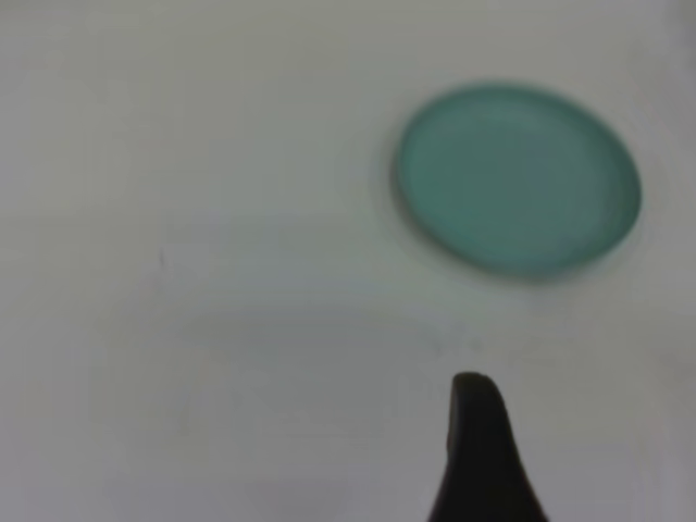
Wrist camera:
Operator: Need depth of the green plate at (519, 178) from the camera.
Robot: 553 mm
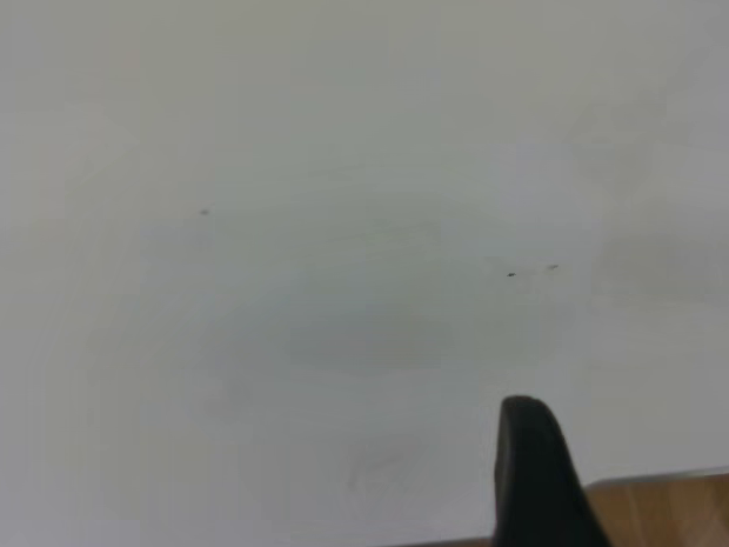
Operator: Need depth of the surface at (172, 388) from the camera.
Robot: 440 mm
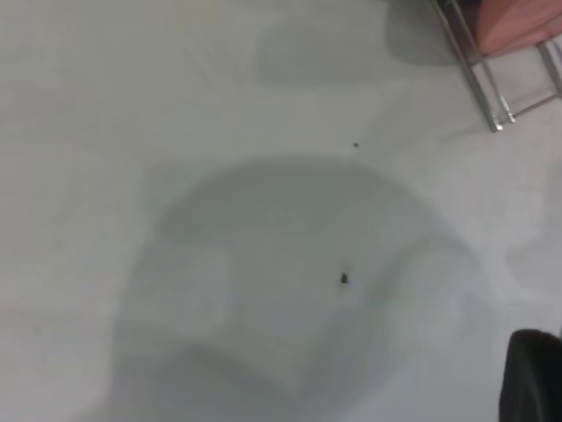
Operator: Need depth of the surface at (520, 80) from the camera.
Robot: 395 mm
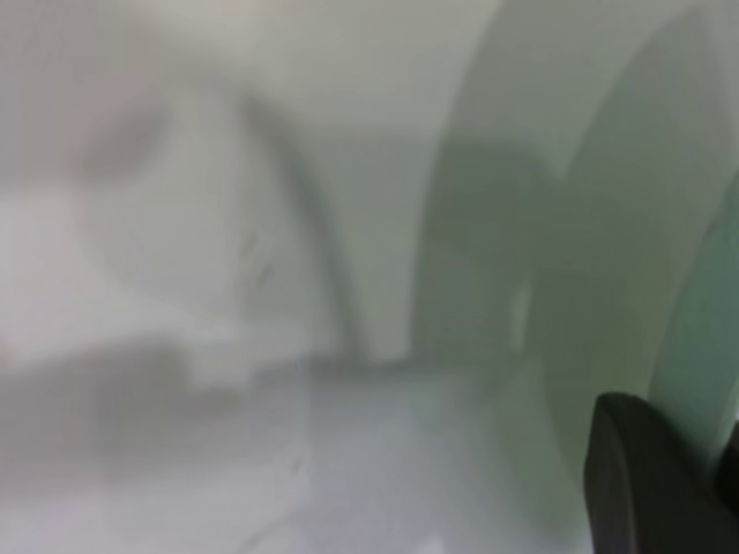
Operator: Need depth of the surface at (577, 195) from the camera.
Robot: 179 mm
